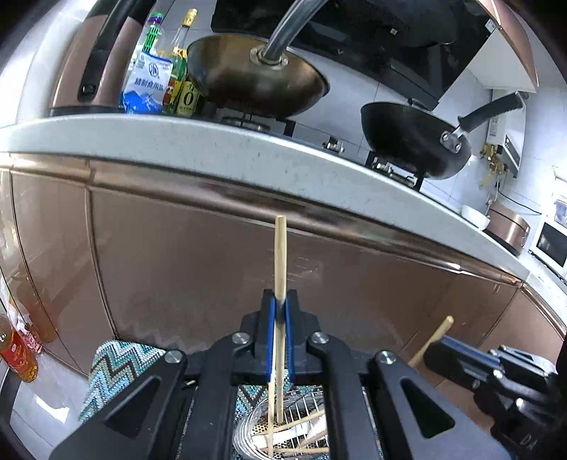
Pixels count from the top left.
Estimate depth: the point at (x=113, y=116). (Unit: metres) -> About 0.140 meters
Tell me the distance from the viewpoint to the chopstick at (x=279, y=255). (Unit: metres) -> About 0.120 meters
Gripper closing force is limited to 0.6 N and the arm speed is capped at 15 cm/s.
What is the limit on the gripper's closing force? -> 0.6 N
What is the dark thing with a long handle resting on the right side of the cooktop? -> It is a black wok-style pan.
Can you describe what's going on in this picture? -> A black robotic gripper is holding a thin wooden stick upright in front of glossy brown kitchen cabinets. Below it is a wire basket with more sticks in it, near a zigzag-patterned cloth. Pans, bottles and other kitchen items sit on the counter above.
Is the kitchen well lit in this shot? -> Yes, the kitchen is brightly lit, with shiny reflections on the cabinet fronts and the floor.
